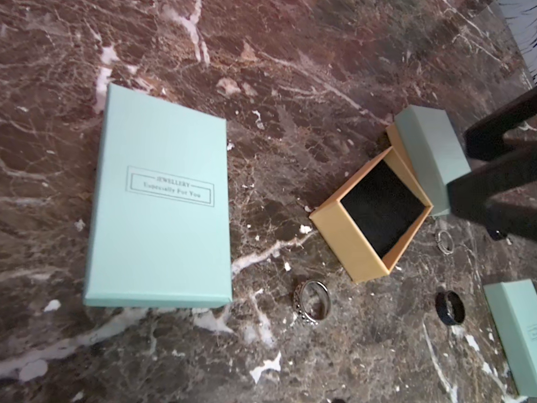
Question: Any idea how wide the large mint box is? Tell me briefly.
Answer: The large mint box: about 5.0 centimeters.

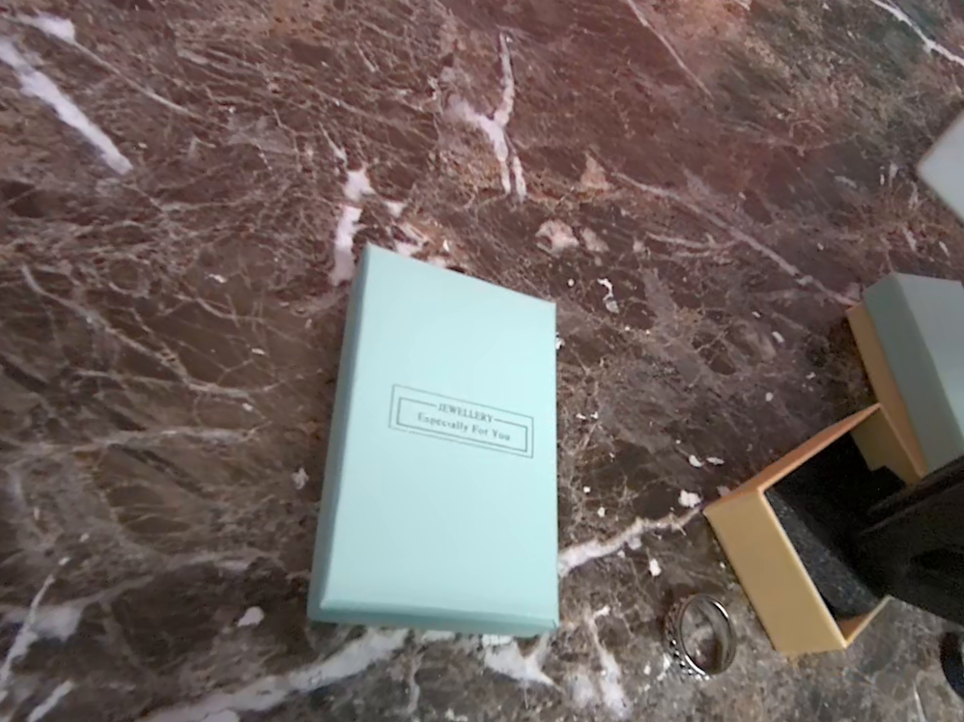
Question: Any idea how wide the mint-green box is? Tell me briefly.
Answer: The mint-green box: about 5.2 centimeters.

